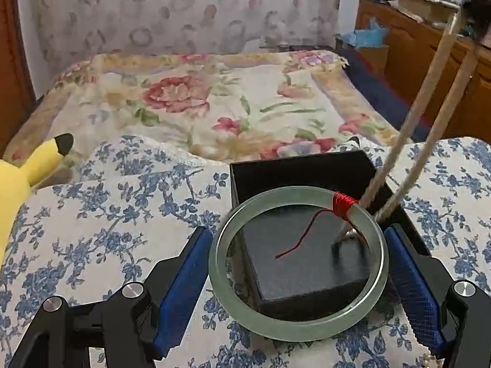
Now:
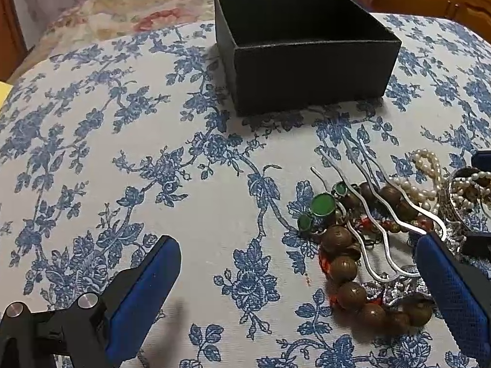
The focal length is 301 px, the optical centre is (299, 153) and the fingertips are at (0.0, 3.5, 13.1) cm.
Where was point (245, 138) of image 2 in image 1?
[269, 356]
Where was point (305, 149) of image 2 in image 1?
[325, 366]
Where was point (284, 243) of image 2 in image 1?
out of view
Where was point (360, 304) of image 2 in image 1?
out of view
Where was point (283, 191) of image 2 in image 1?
out of view
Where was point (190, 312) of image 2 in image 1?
out of view
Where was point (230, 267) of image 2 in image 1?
out of view
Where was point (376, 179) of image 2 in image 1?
out of view
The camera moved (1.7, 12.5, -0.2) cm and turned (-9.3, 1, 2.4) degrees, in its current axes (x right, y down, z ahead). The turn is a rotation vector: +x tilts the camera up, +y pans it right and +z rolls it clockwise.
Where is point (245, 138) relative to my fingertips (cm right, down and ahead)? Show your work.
Match in image 1: (269, 356)
Lens distortion: too large to triangulate
Estimated depth ≈ 20.2 cm
Right of the camera = (x - centre x) · depth / focal length = (245 - 299) · 20.2 / 301 = -3.6 cm
Down from the camera = (y - centre y) · depth / focal length = (138 - 153) · 20.2 / 301 = -1.0 cm
From the fingertips = (right, down, depth) - fingertips = (-3.6, -1.0, 20.2) - (0.0, 3.5, 13.1) = (-3.6, -4.5, 7.1) cm
If I closed now, would that point be between the fingertips? no
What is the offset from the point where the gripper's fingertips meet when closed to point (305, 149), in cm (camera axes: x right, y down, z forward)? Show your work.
Match in image 1: (325, 366)
Lens distortion: too large to triangulate
Estimated depth ≈ 20.1 cm
Right of the camera = (x - centre x) · depth / focal length = (305 - 299) · 20.1 / 301 = 0.4 cm
Down from the camera = (y - centre y) · depth / focal length = (149 - 153) · 20.1 / 301 = -0.3 cm
From the fingertips = (right, down, depth) - fingertips = (0.4, -0.3, 20.1) - (0.0, 3.5, 13.1) = (0.4, -3.8, 7.0) cm
If I closed now, would that point be between the fingertips? no
